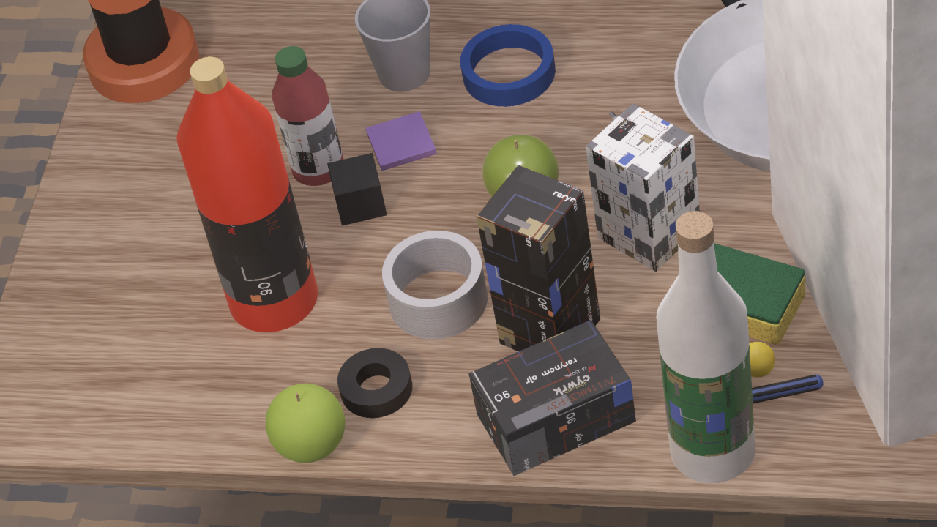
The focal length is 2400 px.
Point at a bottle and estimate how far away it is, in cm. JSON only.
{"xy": [705, 362], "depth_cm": 198.7}
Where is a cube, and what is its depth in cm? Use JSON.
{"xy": [356, 189], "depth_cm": 234.0}
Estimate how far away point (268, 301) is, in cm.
226.1
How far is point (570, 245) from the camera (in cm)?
213.7
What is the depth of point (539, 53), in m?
2.490
